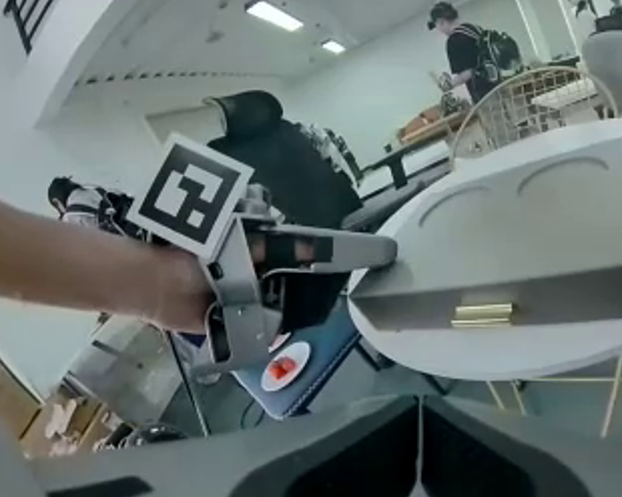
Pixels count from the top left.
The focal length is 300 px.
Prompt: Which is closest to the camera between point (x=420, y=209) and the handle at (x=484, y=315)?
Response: Should be the handle at (x=484, y=315).

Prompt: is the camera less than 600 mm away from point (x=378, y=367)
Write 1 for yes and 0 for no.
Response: 0

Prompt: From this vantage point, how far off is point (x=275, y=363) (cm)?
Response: I'd estimate 78.5 cm.

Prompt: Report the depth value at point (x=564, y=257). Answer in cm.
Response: Looks like 12.6 cm.

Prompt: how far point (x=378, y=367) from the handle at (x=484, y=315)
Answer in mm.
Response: That's roughly 1077 mm.

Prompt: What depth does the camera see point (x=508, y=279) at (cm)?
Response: The depth is 14.7 cm.

